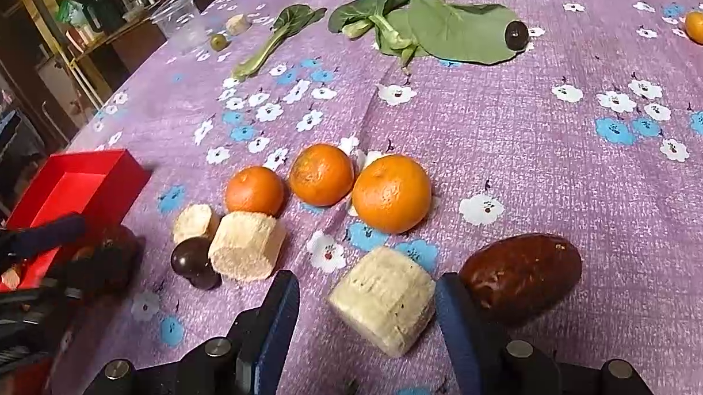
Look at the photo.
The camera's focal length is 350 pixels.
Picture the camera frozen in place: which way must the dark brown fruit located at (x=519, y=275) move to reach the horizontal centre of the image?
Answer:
left
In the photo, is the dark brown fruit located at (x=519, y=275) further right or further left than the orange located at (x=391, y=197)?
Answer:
right
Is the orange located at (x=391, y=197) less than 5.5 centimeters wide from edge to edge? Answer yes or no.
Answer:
yes
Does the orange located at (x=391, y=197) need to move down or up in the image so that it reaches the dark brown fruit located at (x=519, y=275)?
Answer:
down
